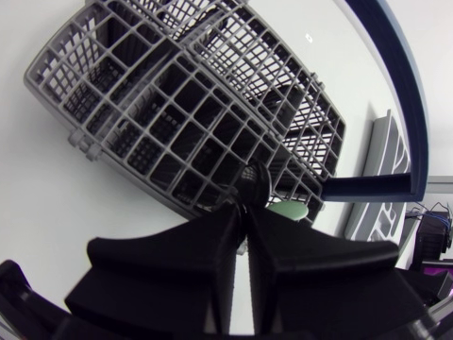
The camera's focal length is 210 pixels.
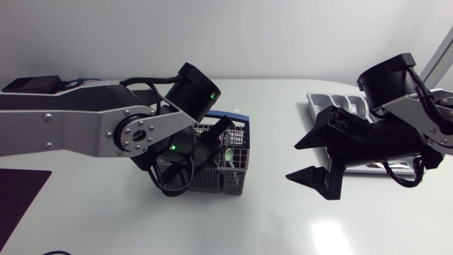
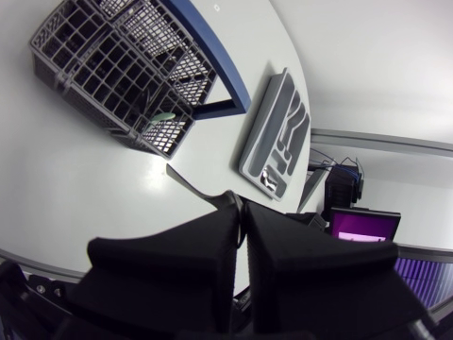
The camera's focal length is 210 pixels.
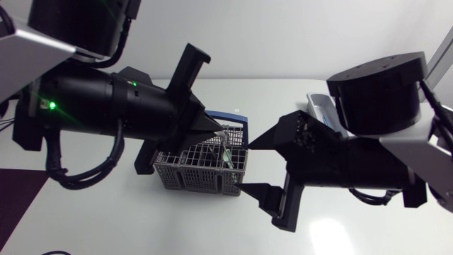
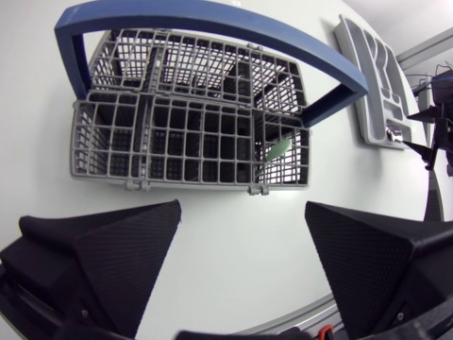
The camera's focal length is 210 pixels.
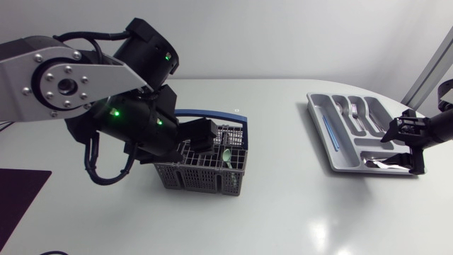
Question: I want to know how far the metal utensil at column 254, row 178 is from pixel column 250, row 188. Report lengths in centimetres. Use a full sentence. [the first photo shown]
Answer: From the metal utensil at column 254, row 178 to pixel column 250, row 188 it is 0.6 cm.

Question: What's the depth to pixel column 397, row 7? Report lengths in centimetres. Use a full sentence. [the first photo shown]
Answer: Pixel column 397, row 7 is at a depth of 31.0 cm.

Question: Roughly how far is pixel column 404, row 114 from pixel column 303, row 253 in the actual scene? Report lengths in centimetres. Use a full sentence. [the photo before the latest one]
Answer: The distance from pixel column 404, row 114 to pixel column 303, row 253 is 53.9 cm.

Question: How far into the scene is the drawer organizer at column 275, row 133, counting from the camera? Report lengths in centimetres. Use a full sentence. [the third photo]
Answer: The distance from the camera to the drawer organizer at column 275, row 133 is 61.3 cm.

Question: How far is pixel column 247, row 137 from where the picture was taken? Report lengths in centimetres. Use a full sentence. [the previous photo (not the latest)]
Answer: Relative to the camera, pixel column 247, row 137 sits at a depth of 18.4 cm.

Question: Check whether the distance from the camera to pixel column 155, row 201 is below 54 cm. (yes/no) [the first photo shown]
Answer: Yes.

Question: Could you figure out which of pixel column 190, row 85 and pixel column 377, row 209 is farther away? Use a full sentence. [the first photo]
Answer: Of pixel column 190, row 85 and pixel column 377, row 209, the one farther from the camera is pixel column 377, row 209.

